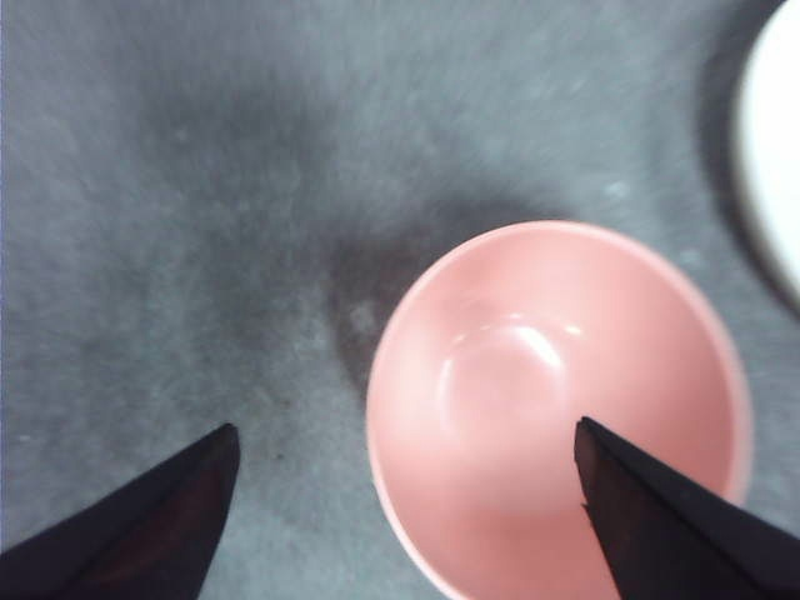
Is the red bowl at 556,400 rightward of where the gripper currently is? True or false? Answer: true
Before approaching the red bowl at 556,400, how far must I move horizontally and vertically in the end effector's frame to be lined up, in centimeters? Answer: right: 5.6 cm; down: 4.3 cm
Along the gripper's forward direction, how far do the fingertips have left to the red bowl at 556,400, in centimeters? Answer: about 8.9 cm
